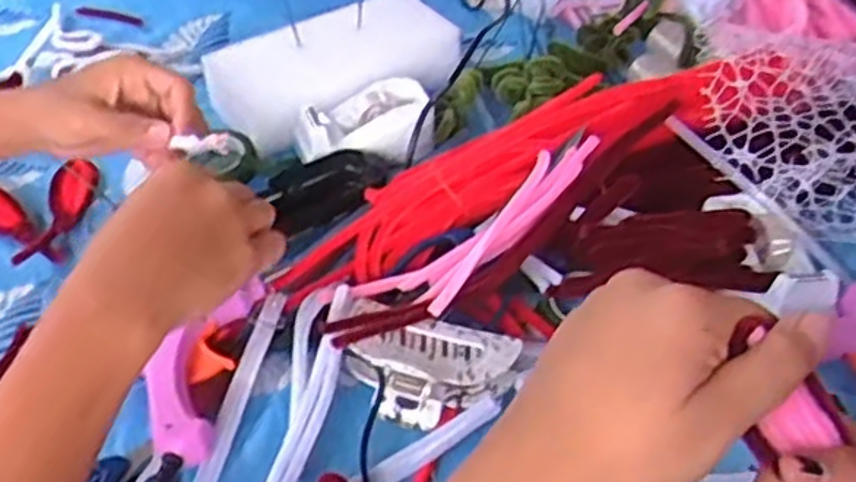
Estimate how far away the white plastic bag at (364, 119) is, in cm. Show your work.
Endpoints: (297, 121), (433, 121)
Physical size ≈ 10.1 cm
Size in pixels = 433 − 297 = 136 px
Focal length ≈ 910 px
Depth = focal length × physical size / size in pixels = 910 × 10.1 / 136 = 67.6 cm
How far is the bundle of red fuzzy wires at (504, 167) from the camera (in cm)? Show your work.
Endpoints: (274, 285), (772, 56)
Physical size ≈ 35.8 cm
Size in pixels = √((772 − 274)² + (285 − 56)²) = 548 px
Depth = focal length × physical size / size in pixels = 910 × 35.8 / 548 = 59.4 cm
